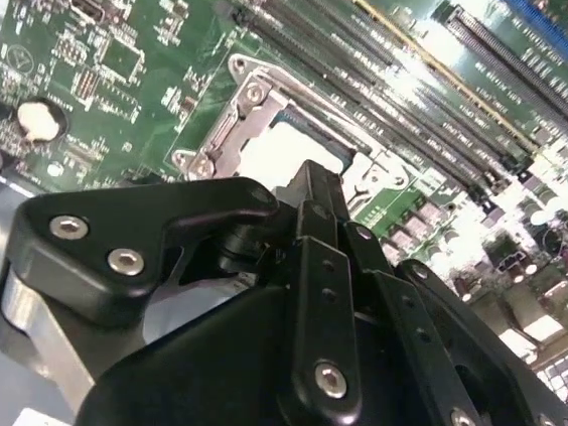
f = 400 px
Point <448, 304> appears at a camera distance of four inches.
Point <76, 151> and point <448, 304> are eight inches apart.
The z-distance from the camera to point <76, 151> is eight inches.
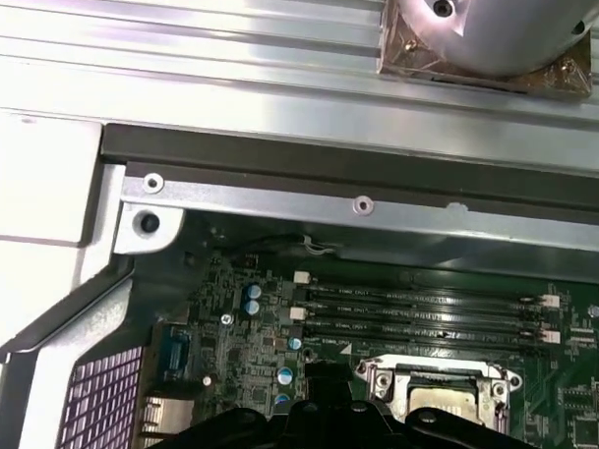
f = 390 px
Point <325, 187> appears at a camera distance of four inches.
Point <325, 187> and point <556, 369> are nine inches apart.
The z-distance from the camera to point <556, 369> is nine inches.
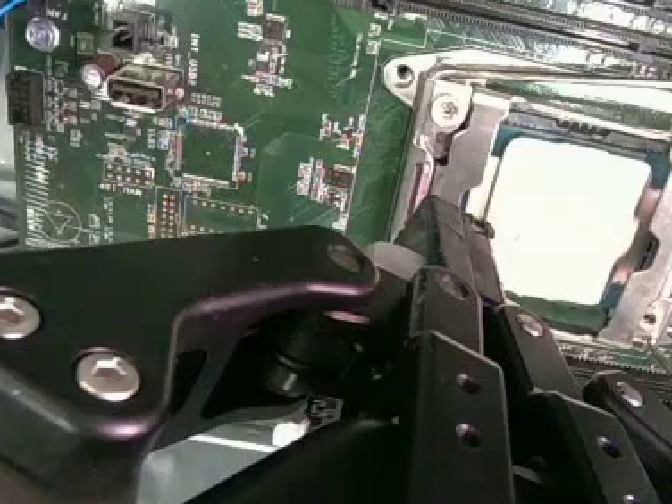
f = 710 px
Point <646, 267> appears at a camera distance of seven inches.
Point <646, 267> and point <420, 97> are three inches apart.
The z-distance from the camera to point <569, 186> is seven inches.
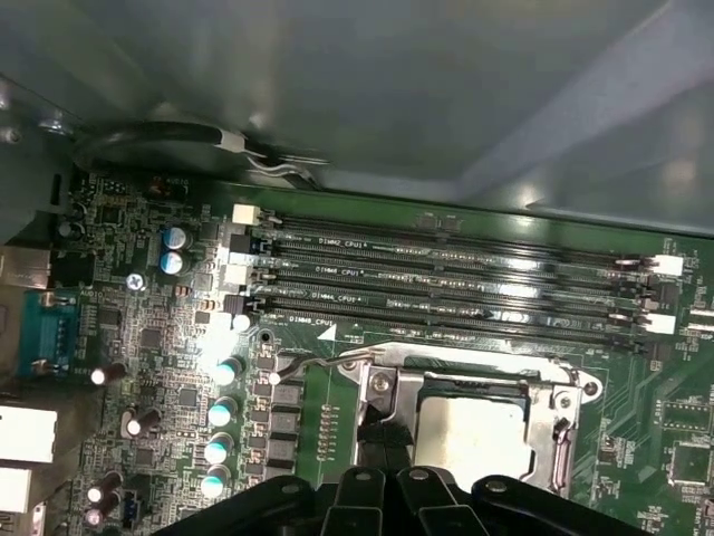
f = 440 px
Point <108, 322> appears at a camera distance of seven inches.
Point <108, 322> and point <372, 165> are five inches apart.
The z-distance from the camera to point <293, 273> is seven inches.
